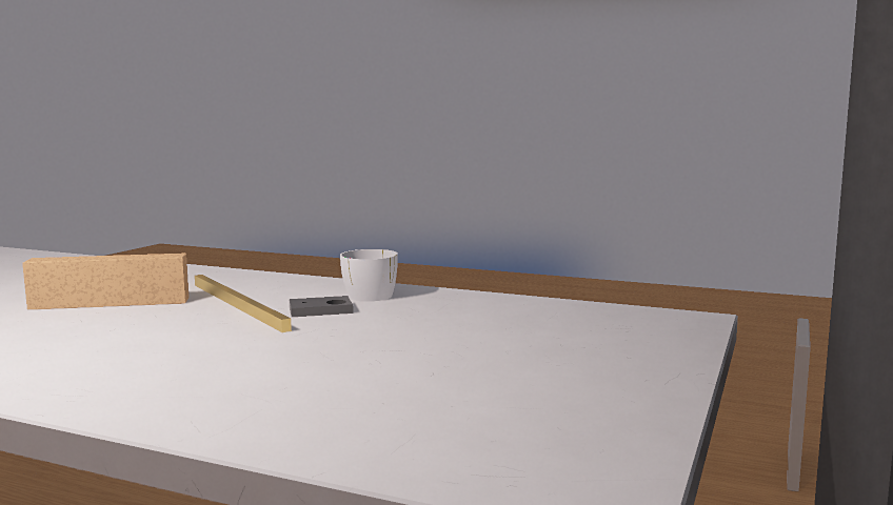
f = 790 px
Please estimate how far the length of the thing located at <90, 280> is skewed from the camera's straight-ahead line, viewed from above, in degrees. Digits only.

81

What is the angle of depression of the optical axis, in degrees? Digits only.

10

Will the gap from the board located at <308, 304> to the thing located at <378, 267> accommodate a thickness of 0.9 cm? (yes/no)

yes

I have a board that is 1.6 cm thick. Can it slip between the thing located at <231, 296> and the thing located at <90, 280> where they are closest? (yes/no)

yes

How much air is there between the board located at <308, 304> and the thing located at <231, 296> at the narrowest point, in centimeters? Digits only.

2.3

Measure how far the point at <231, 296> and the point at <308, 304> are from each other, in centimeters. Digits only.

9.9

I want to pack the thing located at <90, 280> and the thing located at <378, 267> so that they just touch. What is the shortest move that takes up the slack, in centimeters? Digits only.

17.6

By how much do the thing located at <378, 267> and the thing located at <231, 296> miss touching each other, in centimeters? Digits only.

10.8

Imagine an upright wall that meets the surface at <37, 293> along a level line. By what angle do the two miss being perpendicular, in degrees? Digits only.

90

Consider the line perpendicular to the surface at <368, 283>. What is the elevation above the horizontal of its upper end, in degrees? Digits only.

10

